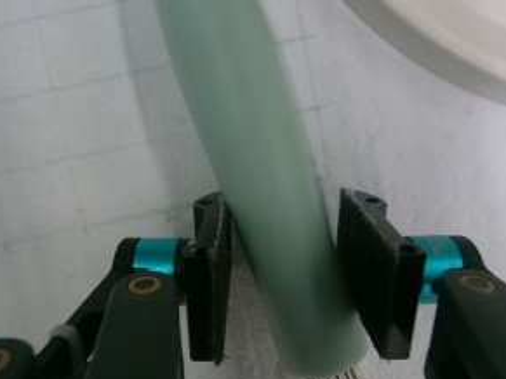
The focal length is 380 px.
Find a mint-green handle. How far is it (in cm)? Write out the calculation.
Pixel: (218, 33)
Edges: (225, 194), (309, 166)
Size in the image = sqrt((309 - 225)^2 + (194 - 166)^2) = 89 px
Real size ≈ 2.0 cm
Distance from the camera = focal length * real size / size in the image = 380 * 2.0 / 89 = 8.5 cm
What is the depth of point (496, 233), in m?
0.111
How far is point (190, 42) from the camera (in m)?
0.095
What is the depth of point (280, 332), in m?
0.090
